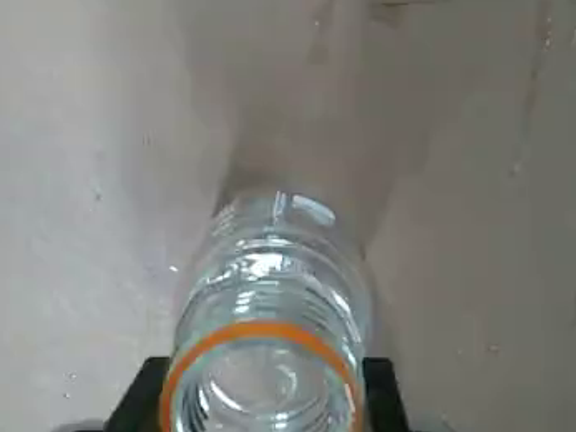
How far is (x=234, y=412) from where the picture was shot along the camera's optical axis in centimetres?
13.7

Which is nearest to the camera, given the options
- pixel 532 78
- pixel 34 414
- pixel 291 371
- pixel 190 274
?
pixel 291 371

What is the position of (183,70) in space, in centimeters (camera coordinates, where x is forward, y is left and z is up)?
(21.3, 3.5, 4.8)

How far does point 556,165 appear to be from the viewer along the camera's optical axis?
218 mm

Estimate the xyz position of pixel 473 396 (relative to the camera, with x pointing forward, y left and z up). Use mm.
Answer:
(245, -70, -68)

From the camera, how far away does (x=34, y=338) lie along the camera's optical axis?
244mm

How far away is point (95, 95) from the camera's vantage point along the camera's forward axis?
0.216 meters

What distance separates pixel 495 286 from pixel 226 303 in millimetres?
128

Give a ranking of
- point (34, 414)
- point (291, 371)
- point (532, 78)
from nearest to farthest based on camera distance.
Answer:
point (291, 371) < point (532, 78) < point (34, 414)

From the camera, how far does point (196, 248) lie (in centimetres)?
23.1

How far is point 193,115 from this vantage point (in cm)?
21.7

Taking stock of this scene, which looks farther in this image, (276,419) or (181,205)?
(181,205)

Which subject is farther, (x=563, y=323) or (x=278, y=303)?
(x=563, y=323)

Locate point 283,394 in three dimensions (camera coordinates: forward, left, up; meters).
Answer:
(0.137, 0.001, -0.037)

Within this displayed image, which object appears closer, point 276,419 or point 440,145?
point 276,419

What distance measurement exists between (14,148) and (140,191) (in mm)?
45

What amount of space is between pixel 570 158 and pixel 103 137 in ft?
0.524

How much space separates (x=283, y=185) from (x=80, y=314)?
9.0 centimetres

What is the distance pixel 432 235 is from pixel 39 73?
0.145 metres

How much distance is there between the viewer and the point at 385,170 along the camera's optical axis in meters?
0.221

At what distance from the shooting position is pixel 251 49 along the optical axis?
0.688ft

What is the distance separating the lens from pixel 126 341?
24.3cm

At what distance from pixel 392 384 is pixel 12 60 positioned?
0.533 feet
